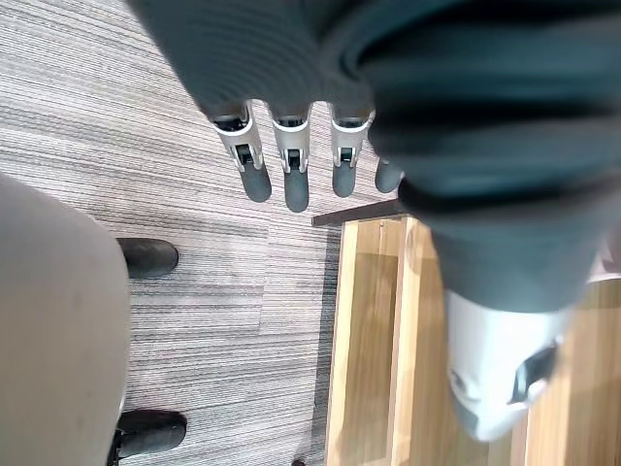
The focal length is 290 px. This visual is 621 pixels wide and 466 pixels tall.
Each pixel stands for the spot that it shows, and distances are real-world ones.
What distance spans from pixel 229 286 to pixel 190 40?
1.733ft

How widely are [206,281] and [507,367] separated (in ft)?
1.75

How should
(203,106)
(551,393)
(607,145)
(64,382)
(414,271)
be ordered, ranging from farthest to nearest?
(414,271), (551,393), (64,382), (203,106), (607,145)

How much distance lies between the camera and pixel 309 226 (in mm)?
630

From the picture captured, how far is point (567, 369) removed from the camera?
26.4cm

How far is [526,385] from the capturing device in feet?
0.22

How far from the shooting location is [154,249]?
0.47 metres

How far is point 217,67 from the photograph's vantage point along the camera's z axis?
0.236ft

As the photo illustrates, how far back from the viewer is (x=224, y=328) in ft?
1.81

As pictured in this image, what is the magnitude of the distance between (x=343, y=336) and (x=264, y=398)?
210 millimetres

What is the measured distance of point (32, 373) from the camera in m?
0.10

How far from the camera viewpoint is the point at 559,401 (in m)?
0.26

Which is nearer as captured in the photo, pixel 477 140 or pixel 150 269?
pixel 477 140

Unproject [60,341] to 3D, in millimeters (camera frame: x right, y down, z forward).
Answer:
(-105, 41, 118)

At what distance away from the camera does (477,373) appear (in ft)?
0.23

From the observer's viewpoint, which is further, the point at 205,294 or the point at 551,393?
the point at 205,294

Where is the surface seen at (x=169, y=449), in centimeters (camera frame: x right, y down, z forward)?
(-25.4, 35.6, 49.5)

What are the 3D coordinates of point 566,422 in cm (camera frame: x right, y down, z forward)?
(23.0, 16.9, 26.6)

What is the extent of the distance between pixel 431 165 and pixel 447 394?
446mm

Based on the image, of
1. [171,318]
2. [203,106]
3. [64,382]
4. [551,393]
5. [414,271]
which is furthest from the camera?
[171,318]

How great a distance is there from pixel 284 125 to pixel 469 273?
87mm

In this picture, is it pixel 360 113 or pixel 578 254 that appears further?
pixel 360 113

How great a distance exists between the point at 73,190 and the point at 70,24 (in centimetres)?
25.8
